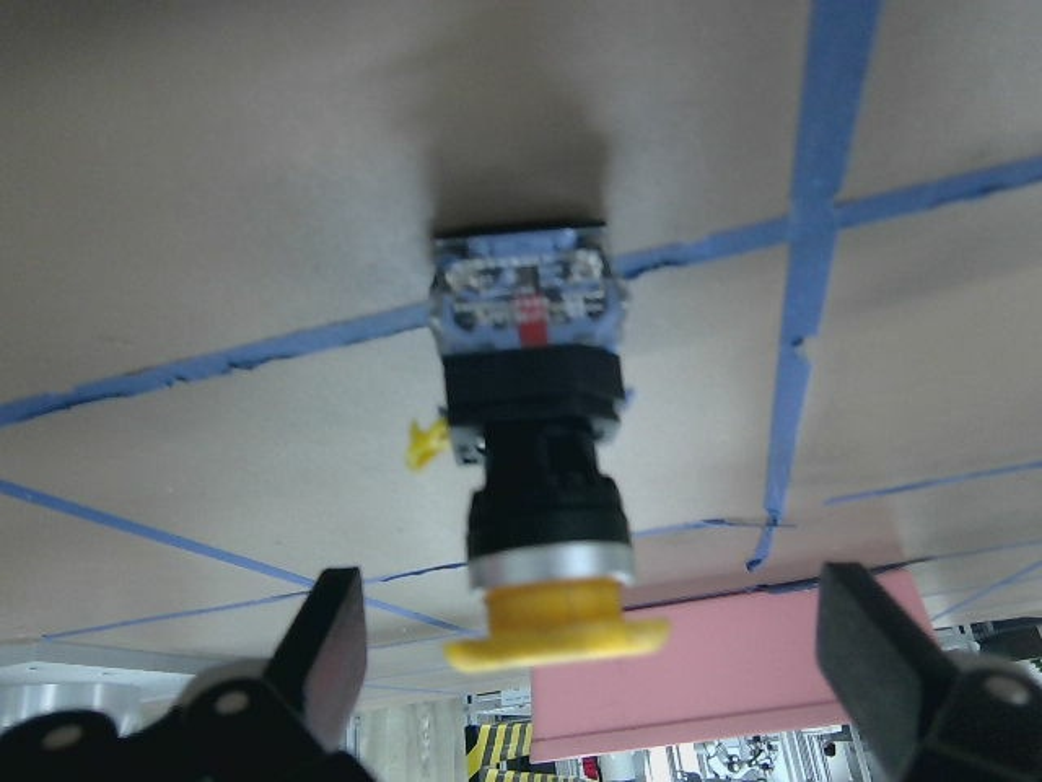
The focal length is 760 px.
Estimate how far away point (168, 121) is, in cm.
11.2
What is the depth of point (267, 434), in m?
0.218
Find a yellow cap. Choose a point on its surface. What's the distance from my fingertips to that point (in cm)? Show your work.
Where the fingertips would meet: at (588, 574), depth ≈ 15.9 cm
Yellow cap: at (547, 623), depth ≈ 12.7 cm
Ahead = object depth - fingertip depth = 12.7 - 15.9 = -3.2 cm
Right of the fingertips ≈ -0.9 cm
Down from the fingertips ≈ 0.0 cm
Distance = √(ahead² + right² + down²) = √((-3.2)² + (-0.9)² + 0.0²) = 3.3 cm
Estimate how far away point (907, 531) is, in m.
0.452
